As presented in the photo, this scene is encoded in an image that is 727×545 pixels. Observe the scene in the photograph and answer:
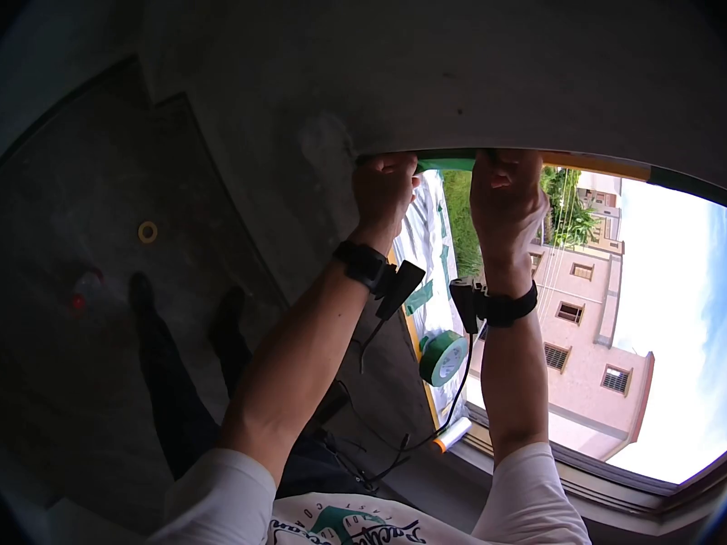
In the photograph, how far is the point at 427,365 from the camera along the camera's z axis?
55.9cm

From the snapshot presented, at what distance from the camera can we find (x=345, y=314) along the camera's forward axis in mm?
276

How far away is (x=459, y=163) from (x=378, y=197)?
0.444 feet

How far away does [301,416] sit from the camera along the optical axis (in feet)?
0.821

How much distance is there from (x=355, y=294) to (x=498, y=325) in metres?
0.163

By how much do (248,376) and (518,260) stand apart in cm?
29.5

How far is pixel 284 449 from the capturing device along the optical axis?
0.747 feet

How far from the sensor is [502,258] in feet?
0.856

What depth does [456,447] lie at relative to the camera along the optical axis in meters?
0.815

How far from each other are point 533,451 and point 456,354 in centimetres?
38.0

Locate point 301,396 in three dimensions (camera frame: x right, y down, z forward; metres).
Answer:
(-0.060, 0.121, 0.248)

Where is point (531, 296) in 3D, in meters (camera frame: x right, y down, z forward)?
(0.185, 0.027, 0.269)

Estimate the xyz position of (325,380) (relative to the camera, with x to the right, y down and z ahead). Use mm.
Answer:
(-39, 111, 272)

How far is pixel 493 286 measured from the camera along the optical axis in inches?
11.03

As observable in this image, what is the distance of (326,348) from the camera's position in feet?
0.862

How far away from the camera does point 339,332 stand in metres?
0.273
